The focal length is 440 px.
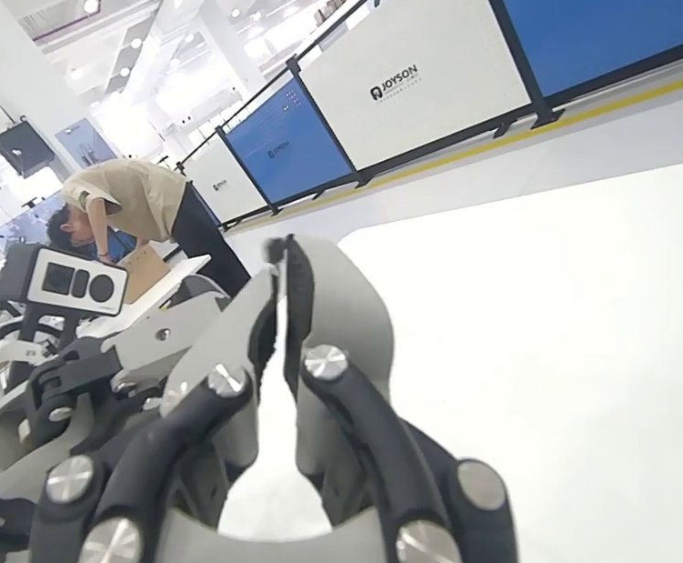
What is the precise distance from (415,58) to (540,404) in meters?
2.561

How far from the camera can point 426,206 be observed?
2308 millimetres

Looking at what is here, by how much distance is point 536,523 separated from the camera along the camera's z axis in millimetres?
238

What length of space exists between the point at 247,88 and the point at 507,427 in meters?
6.120

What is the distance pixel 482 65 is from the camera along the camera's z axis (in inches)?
90.91

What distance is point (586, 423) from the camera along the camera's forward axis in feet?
0.887

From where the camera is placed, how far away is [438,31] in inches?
90.11

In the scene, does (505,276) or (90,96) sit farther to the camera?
(90,96)

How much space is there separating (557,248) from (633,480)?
9.15 inches

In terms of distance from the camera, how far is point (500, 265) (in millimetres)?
443

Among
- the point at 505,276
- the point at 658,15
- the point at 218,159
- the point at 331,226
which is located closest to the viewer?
the point at 505,276

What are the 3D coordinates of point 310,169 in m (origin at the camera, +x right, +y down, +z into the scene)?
(-0.254, -0.939, 3.428)

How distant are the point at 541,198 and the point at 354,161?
2795 mm

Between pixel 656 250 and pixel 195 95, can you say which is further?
pixel 195 95

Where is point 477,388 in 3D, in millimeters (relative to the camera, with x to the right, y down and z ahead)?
(103, 81, 331)

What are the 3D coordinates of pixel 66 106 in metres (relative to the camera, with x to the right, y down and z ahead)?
(-2.925, -1.882, 3.974)

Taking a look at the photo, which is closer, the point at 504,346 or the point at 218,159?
the point at 504,346

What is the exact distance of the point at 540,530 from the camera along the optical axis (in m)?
0.234

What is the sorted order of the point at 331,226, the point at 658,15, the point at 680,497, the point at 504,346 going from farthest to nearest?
the point at 331,226 → the point at 658,15 → the point at 504,346 → the point at 680,497

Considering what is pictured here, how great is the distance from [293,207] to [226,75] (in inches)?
122.14

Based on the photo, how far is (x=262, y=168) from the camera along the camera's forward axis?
3722 mm

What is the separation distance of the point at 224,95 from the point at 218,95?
0.261 ft

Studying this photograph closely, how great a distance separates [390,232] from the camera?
66.5cm
